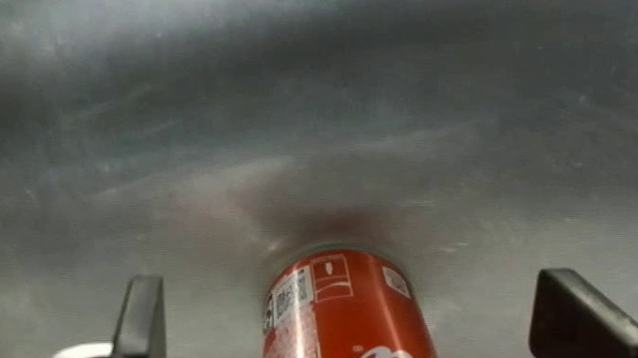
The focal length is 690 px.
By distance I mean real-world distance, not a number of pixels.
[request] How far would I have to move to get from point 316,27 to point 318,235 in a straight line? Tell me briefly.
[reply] Straight line: 0.070 metres.
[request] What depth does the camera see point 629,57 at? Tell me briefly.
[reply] About 0.221 metres.
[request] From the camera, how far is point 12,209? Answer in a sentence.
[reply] The camera is 0.219 metres from point 12,209.
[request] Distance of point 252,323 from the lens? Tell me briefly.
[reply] 0.250 metres.
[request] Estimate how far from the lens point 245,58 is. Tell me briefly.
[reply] Looks like 0.210 metres.
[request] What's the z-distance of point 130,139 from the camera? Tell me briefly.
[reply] Somewhere near 0.217 metres.
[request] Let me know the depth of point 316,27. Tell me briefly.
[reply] 0.209 metres.
